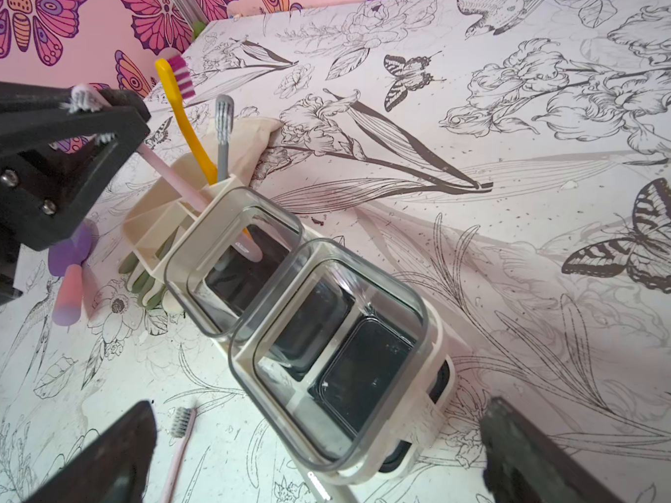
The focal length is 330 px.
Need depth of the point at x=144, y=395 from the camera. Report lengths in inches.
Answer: The depth is 11.9 inches.
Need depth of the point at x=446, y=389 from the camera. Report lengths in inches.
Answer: The depth is 8.2 inches.
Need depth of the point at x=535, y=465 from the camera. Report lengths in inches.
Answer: The depth is 3.1 inches.
